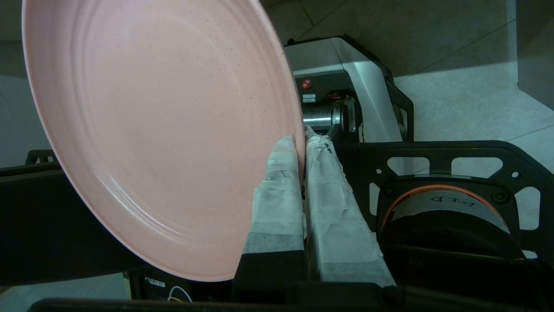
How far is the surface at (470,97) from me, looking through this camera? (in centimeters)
96.5 centimeters

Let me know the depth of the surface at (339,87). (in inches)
35.8 inches

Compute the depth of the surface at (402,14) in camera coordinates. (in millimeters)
954 millimeters

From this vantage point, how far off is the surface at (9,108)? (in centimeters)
82.6 centimeters

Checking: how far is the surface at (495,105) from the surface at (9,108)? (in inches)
61.4 inches

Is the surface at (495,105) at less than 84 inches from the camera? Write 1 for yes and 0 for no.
1

